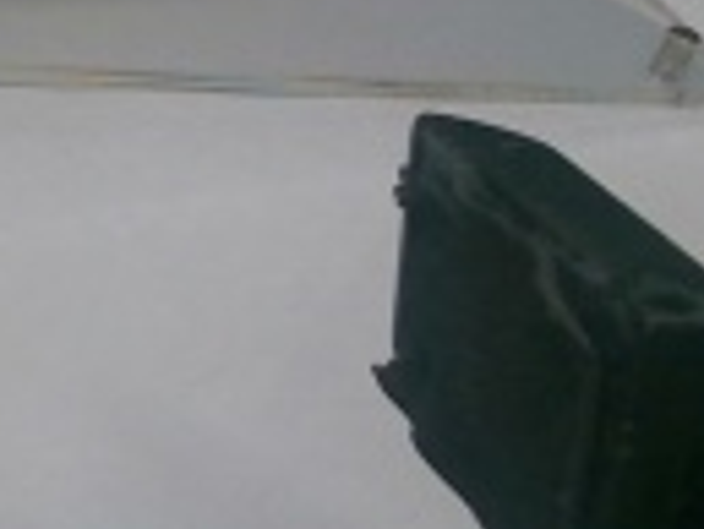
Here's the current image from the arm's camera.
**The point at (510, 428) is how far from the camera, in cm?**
9.0 cm

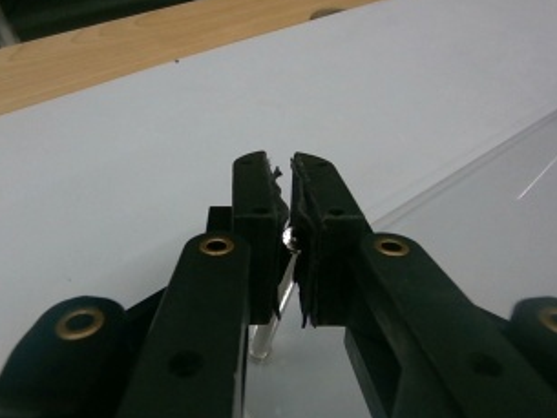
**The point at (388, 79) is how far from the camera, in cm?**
23.6 cm

